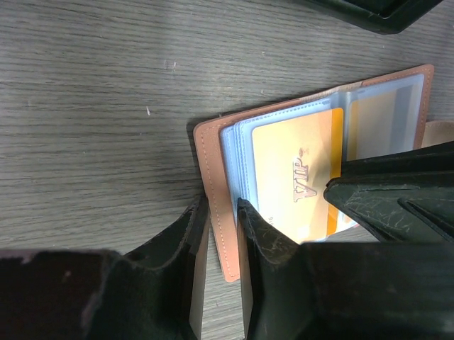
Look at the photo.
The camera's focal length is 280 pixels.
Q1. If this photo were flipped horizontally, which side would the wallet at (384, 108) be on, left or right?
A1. left

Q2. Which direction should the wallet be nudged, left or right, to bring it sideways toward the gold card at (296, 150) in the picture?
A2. left

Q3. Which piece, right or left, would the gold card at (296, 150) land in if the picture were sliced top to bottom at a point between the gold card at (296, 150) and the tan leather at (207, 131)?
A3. right

